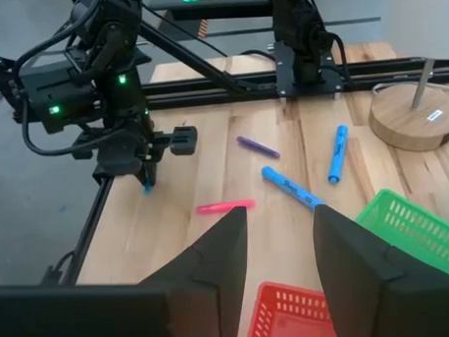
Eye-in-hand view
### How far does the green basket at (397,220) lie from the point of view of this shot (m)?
0.415

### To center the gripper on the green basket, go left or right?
right

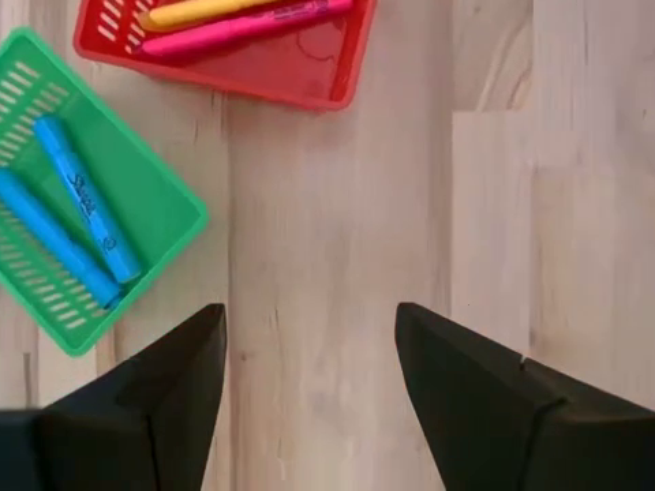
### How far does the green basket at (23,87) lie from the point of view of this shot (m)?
0.263

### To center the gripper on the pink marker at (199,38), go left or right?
left

